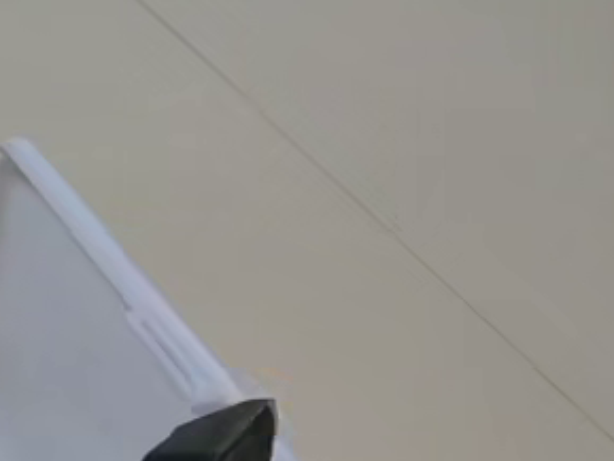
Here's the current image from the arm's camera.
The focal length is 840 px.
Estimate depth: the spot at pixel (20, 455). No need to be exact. It's about 21 centimeters away.
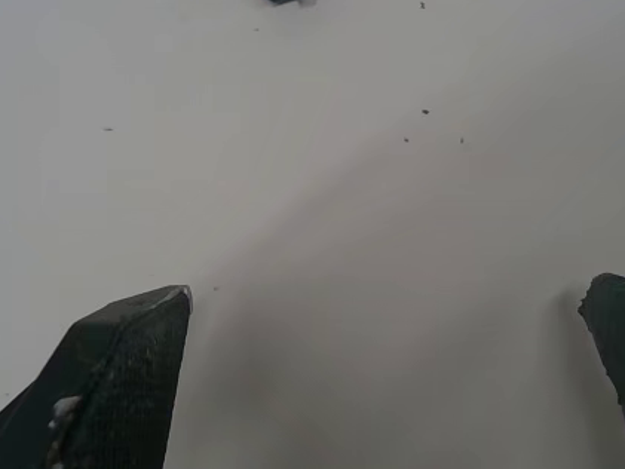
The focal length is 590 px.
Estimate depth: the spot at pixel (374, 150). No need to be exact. It's about 13 centimeters away.
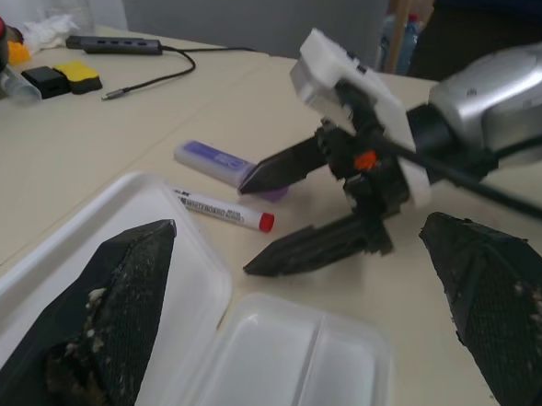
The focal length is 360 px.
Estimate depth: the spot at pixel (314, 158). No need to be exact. It's about 25 centimeters away.
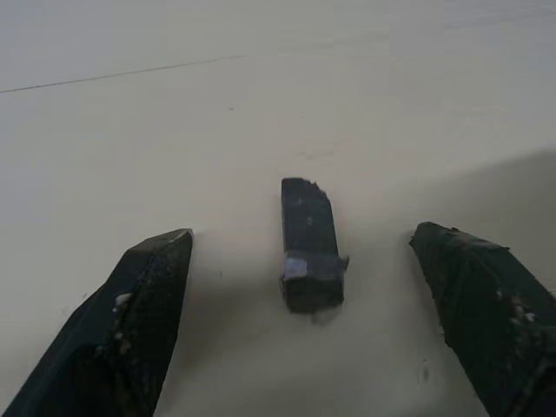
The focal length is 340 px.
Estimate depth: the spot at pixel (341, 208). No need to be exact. It's about 12 centimeters away.
